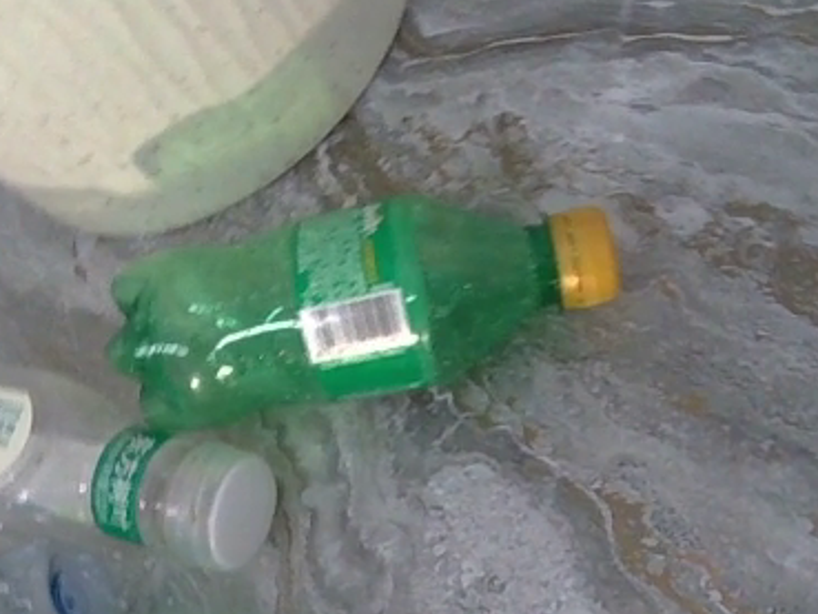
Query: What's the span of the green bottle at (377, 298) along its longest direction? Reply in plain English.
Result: In the real world, the longest dimension of the green bottle at (377, 298) is about 15.8 cm.
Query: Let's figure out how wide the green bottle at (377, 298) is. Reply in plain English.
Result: The green bottle at (377, 298) measures 5.6 cm across.
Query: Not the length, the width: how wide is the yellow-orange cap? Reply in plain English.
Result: A grasp on the yellow-orange cap requires a jaw opening of about 1.7 cm.
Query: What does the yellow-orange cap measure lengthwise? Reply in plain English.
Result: Along its longest axis, the yellow-orange cap measures 2.8 cm.
